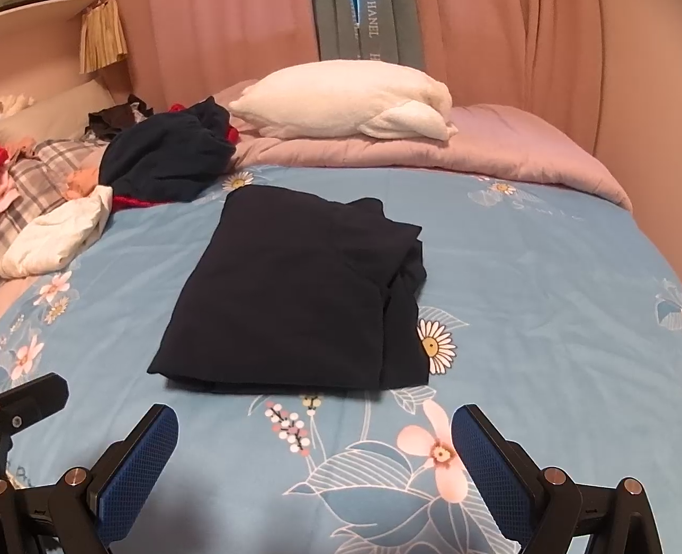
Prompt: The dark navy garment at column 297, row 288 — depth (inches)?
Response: 12.5 inches

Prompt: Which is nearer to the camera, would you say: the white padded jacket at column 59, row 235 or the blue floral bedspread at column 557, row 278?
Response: the blue floral bedspread

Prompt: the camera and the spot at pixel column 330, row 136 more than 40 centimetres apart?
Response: yes

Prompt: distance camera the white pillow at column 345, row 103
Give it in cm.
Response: 65.4 centimetres

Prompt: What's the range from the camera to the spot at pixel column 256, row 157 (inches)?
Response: 29.1 inches

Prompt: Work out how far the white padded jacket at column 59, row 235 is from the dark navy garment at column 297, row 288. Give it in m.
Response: 0.613 metres

